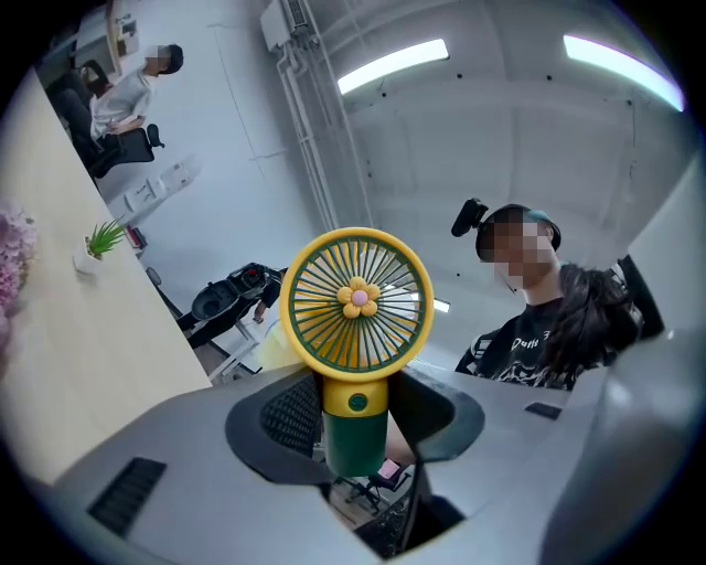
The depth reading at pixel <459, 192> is 7.0 feet.
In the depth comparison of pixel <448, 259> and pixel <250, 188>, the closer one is pixel <250, 188>.
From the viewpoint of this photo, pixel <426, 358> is 11.4 feet away.
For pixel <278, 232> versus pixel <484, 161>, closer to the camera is pixel <484, 161>.
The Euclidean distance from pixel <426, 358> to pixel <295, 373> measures 13.7 feet.
